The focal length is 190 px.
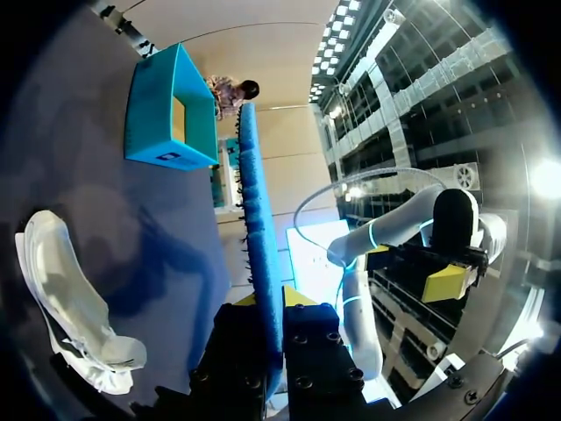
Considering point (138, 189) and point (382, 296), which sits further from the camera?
point (382, 296)

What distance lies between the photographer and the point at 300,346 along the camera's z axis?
0.064 m

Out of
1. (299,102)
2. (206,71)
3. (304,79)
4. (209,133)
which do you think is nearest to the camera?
(209,133)

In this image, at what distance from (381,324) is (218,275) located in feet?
23.194

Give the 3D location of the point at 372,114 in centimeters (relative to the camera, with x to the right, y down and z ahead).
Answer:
(274.2, -292.2, 431.0)

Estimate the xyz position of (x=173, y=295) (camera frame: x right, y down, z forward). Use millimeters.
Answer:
(-305, 233, 441)

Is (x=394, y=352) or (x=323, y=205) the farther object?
(x=394, y=352)

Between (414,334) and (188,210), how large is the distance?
6501mm

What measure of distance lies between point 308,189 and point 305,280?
1187 mm

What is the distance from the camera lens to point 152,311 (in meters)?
0.325

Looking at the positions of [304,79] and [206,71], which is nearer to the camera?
[206,71]

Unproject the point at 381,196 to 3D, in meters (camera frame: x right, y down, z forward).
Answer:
(3.220, -0.564, 5.145)

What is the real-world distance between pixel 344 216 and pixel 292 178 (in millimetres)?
5444

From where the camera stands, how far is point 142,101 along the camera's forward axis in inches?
11.04

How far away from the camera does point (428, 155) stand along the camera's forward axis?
3172 mm

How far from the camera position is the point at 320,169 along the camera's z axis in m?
2.422

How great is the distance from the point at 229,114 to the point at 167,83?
64.78 inches

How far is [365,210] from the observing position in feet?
20.153

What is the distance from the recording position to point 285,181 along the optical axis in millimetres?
2384

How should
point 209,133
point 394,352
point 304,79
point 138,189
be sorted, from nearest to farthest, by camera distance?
point 138,189, point 209,133, point 304,79, point 394,352

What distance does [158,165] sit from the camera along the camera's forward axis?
1.484 feet

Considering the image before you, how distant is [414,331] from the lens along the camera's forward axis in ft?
11.841

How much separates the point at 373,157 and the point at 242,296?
17.669 feet
